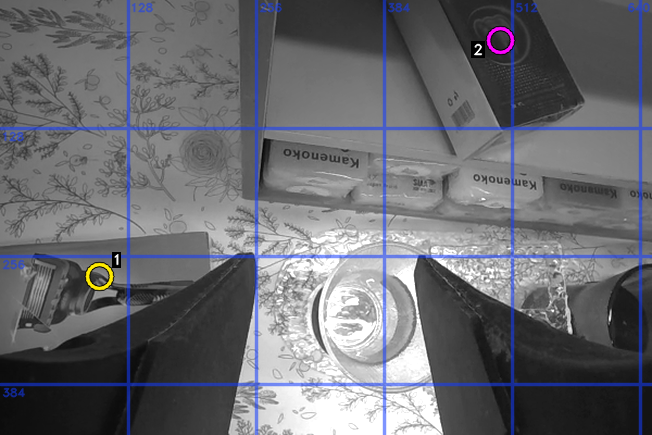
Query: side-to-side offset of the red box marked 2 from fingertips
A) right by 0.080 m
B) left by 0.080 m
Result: A)
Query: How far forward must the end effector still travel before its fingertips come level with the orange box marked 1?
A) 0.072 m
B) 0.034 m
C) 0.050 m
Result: A)
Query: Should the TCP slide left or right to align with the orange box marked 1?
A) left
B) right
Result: A)
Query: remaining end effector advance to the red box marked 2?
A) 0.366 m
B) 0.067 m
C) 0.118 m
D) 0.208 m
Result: C)
